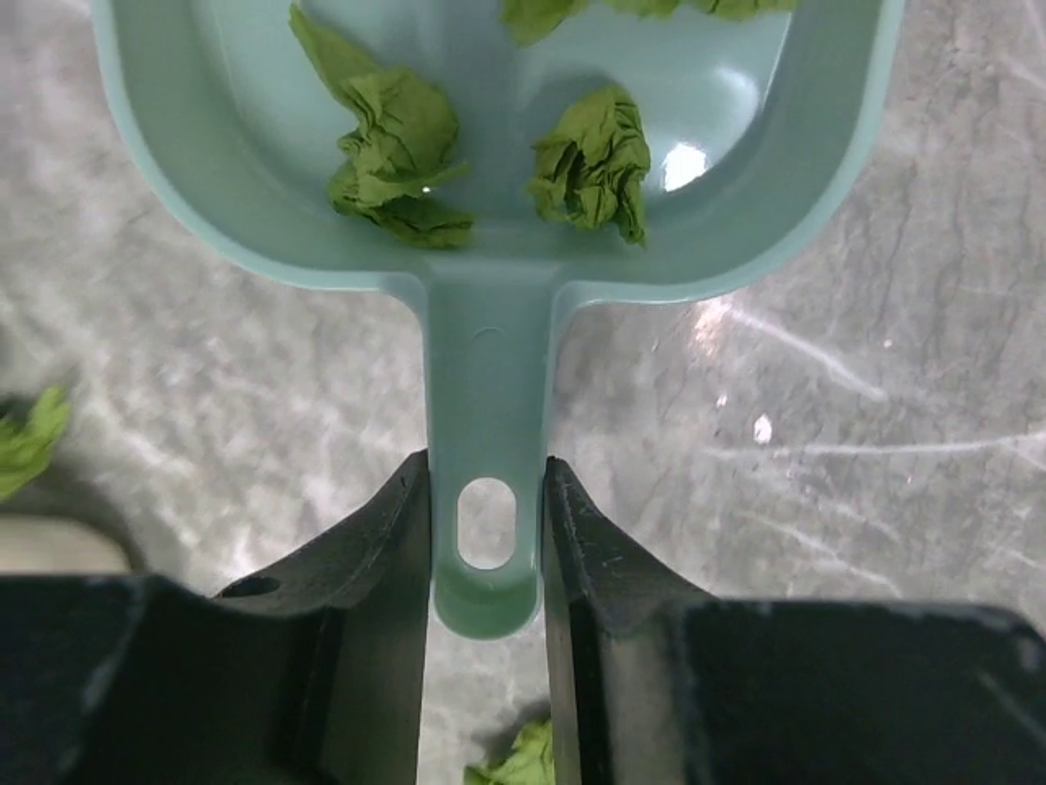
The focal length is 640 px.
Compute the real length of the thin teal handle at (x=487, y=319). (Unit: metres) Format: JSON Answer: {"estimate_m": 0.083}
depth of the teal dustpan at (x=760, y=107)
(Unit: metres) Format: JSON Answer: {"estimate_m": 0.139}
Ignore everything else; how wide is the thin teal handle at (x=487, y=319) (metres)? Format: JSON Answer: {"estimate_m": 0.025}
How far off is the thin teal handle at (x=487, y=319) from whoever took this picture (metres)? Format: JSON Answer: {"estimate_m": 0.129}
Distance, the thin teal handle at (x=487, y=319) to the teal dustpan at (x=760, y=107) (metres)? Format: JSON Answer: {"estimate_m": 0.077}
